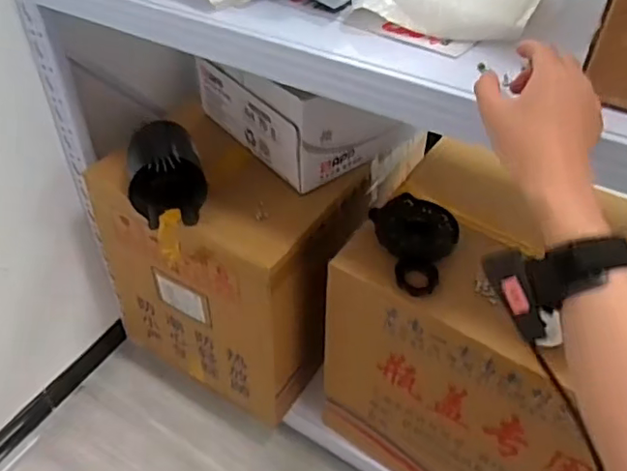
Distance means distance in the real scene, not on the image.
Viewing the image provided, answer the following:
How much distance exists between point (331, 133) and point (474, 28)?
33.2 centimetres

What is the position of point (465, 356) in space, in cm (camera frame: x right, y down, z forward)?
(20.0, 15.8, 79.1)

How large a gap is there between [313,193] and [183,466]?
0.68 m

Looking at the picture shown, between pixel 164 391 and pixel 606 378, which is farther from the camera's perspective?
pixel 164 391

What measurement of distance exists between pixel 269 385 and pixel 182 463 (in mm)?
330

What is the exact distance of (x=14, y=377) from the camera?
119.4 cm

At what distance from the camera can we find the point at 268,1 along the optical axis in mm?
703

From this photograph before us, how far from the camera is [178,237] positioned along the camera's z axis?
3.057ft

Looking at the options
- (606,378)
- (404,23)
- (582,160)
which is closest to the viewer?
(606,378)

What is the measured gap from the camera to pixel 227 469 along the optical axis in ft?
4.10

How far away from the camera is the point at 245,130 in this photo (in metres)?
1.02

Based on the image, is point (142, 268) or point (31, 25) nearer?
point (31, 25)

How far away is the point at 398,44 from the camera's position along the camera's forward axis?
648 mm

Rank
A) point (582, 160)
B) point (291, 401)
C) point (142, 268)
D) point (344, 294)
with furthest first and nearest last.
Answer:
point (291, 401) > point (142, 268) > point (344, 294) > point (582, 160)

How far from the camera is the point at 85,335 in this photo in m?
1.32

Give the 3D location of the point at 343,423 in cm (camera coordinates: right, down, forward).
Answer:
(5.4, 35.3, 112.9)

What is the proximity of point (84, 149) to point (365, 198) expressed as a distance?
0.52 m

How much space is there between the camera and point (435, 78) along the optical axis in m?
0.61

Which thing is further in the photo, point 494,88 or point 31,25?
point 31,25

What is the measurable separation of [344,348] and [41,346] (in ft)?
2.21

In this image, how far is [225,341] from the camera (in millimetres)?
1066

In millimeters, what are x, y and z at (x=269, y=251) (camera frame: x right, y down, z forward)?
(-66, 24, 868)

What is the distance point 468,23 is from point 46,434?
4.042ft
